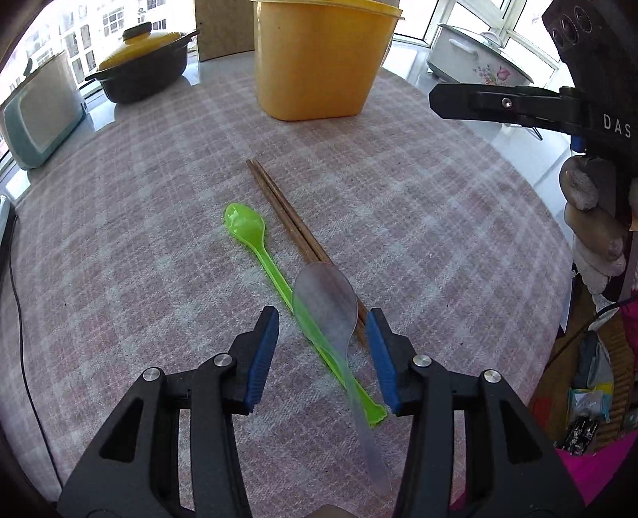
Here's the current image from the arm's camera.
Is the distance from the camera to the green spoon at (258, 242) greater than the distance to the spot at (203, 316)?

yes

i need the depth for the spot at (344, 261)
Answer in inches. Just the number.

6.5

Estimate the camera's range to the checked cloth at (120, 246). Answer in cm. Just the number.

14.1

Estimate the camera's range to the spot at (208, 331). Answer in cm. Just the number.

12.9

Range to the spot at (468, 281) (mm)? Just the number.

172

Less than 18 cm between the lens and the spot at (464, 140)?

no

